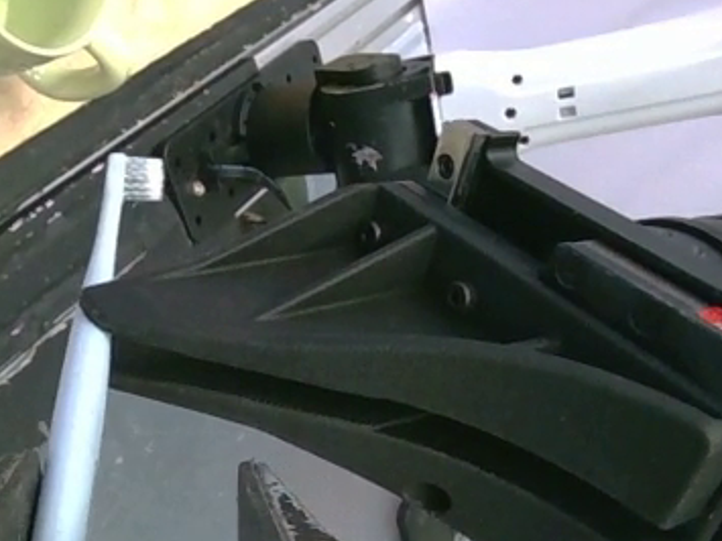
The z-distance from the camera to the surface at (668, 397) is 16.0 centimetres.
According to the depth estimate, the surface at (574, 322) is 17.5 centimetres from the camera.
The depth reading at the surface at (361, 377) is 17.5 centimetres.
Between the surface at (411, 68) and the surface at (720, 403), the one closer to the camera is the surface at (720, 403).
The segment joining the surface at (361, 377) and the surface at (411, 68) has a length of 38.2 centimetres.
